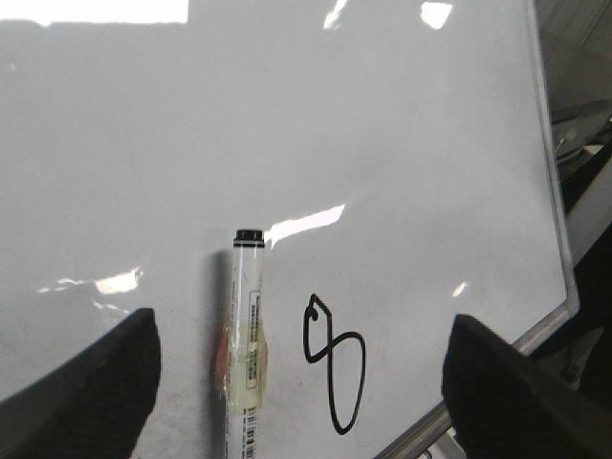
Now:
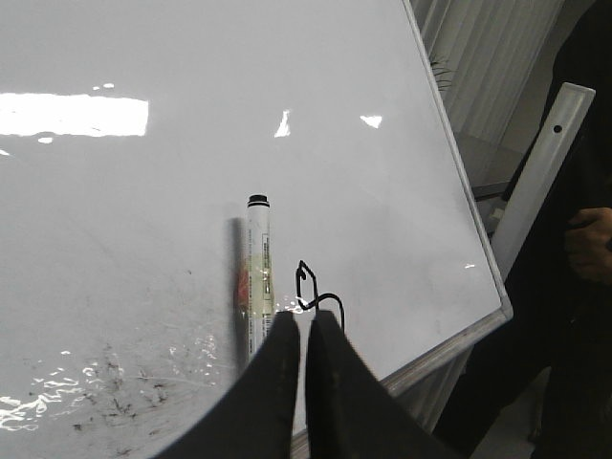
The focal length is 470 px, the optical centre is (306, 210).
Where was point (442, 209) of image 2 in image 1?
[513, 187]
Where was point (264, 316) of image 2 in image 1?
[246, 412]
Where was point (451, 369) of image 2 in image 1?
hidden
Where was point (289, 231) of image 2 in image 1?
[300, 258]
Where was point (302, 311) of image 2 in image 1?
[308, 366]
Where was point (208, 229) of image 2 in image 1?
[177, 279]
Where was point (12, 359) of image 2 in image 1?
out of view
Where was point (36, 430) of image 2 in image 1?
out of view
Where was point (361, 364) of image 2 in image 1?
on the gripper
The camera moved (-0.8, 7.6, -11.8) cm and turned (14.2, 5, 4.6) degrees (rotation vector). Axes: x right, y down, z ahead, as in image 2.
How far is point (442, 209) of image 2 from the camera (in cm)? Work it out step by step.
Match in image 1: (513, 187)
Lens distortion: small
With the camera's turn undone = (513, 187) rotated by (-14.2, -5, -4.6) degrees = (470, 289)
Shift in y = 289 - 209 = 80 px
Pixels from centre = 289 - 210 = 79 px
Depth = (focal length · move down - pixels from centre · move ahead) / shift = (470 · 7.6 - 79 · (-11.8)) / 80 = (3572 - (-932.2)) / 80 = 4504.2 / 80 = 56.3 cm
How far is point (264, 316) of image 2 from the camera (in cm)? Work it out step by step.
Match in image 1: (246, 412)
Lens distortion: small
With the camera's turn undone = (246, 412) rotated by (-14.2, -5, -4.6) degrees = (215, 582)
Shift in y = 582 - 316 = 266 px
Pixels from centre = 582 - 210 = 372 px
Depth = (focal length · move down - pixels from centre · move ahead) / shift = (470 · 7.6 - 372 · (-11.8)) / 266 = (3572 - (-4389.6)) / 266 = 7961.6 / 266 = 29.9 cm
